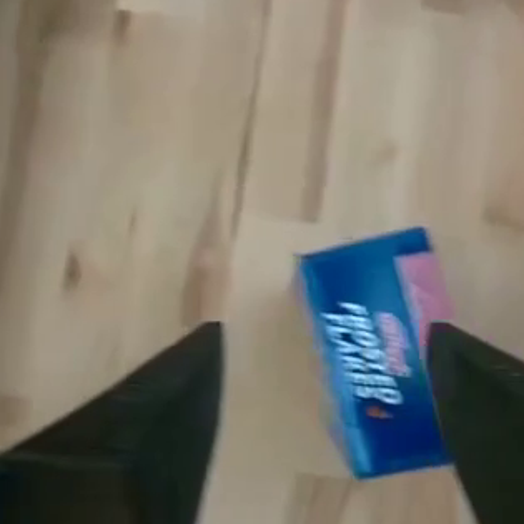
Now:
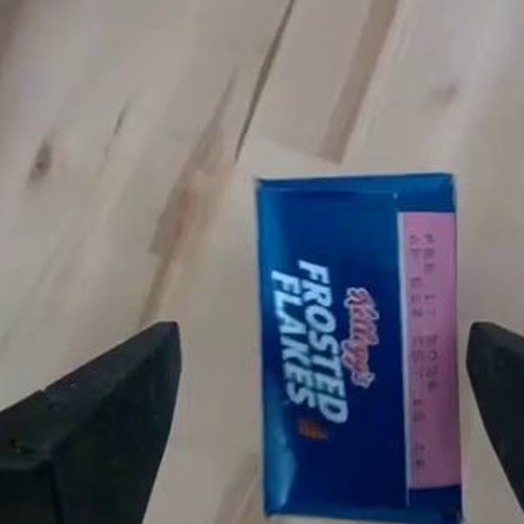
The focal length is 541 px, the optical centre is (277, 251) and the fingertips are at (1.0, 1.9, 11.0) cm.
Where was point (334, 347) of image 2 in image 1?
[381, 355]
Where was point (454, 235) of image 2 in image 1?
[437, 265]
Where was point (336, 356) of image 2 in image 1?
[384, 361]
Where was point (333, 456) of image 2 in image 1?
[396, 427]
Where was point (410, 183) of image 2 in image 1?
[398, 238]
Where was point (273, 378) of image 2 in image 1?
[342, 384]
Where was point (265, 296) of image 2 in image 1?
[321, 331]
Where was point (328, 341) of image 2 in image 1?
[376, 352]
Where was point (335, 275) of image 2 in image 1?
[368, 308]
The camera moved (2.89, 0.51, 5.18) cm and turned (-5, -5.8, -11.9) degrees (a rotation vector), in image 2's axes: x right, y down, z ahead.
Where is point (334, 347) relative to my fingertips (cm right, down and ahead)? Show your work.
In image 1: (381, 355)
Lens distortion: small
Corrected for the turn = (381, 355) rotated by (5, 5.8, 11.9) degrees = (417, 334)
Shift in x = 417 - 334 = 83 px
Pixels from centre = 417 - 277 = 140 px
Depth = (focal length × move right - pixels from centre × move ahead) / shift = (541 × 2.89 - 140 × 5.18) / 83 = (1563.49 - 725.2) / 83 = 838.29 / 83 = 10.1 cm
Right of the camera = (x - centre x) × depth / focal length = (334 - 277) × 10.1 / 541 = 1.1 cm
Down from the camera = (y - centre y) × depth / focal length = (347 - 251) × 10.1 / 541 = 1.8 cm
Offset = (right, down, depth) - fingertips = (1.1, 1.8, 10.1) - (1.0, 1.9, 11.0) = (0.1, -0.1, -0.9) cm
Between the fingers? yes
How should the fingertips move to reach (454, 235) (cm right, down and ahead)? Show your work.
In image 1: (437, 265)
Lens distortion: small
Corrected for the turn = (437, 265) rotated by (5, 5.8, 11.9) degrees = (496, 257)
Shift in x = 496 - 454 = 42 px
Pixels from centre = 496 - 277 = 219 px
Depth = (focal length × move right - pixels from centre × move ahead) / shift = (541 × 2.89 - 219 × 5.18) / 42 = (1563.49 - 1134.42) / 42 = 429.07 / 42 = 10.2 cm
Right of the camera = (x - centre x) × depth / focal length = (454 - 277) × 10.2 / 541 = 3.3 cm
Down from the camera = (y - centre y) × depth / focal length = (235 - 251) × 10.2 / 541 = -0.3 cm
Offset = (right, down, depth) - fingertips = (3.3, -0.3, 10.2) - (1.0, 1.9, 11.0) = (2.3, -2.2, -0.8) cm
Between the fingers? no
